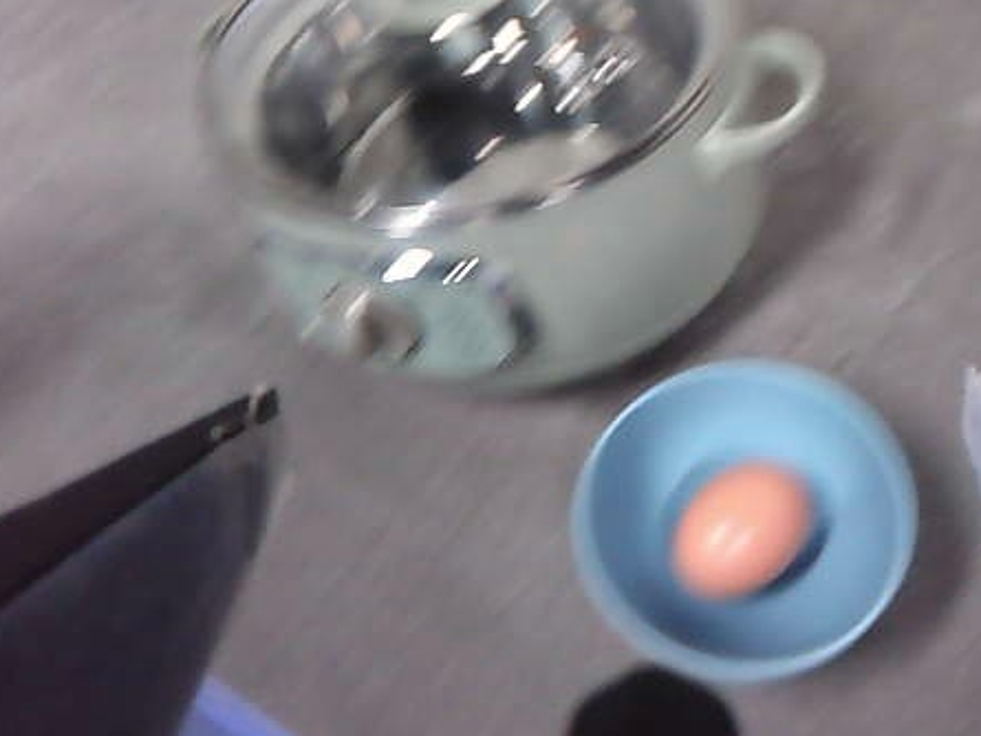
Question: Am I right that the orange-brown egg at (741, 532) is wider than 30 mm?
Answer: Yep.

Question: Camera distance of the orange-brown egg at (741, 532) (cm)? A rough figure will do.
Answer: Roughly 37 cm.

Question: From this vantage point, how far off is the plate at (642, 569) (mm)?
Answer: Roughly 383 mm.

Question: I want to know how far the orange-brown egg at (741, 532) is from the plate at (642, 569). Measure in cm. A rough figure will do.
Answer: Roughly 4 cm.

